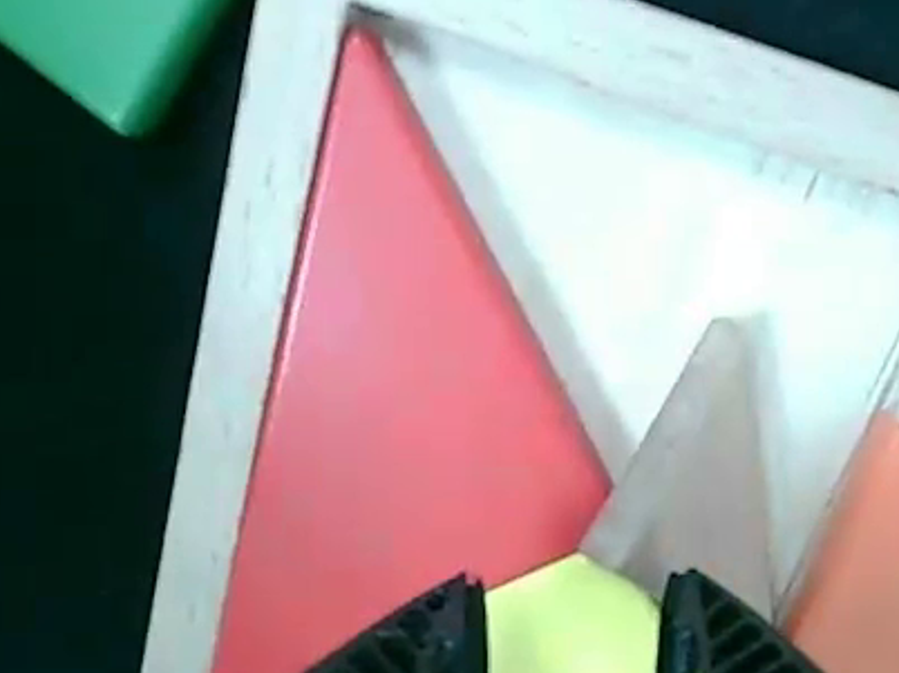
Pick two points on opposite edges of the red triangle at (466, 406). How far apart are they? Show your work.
True size ≈ 4.2 cm
Opposite edges: (275, 366), (584, 431)
Apparent size = √((584 − 275)² + (431 − 366)²) = 316 px
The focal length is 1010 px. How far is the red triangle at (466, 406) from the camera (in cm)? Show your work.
Depth = focal length × true size ÷ apparent size = 1010 × 4.2 ÷ 316 = 13.4 cm
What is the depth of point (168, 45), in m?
0.119
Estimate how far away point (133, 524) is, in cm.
14.9
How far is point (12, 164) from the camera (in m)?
0.132
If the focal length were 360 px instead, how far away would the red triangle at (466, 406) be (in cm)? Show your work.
Depth = focal length × true size ÷ apparent size = 360 × 4.2 ÷ 316 = 4.8 cm
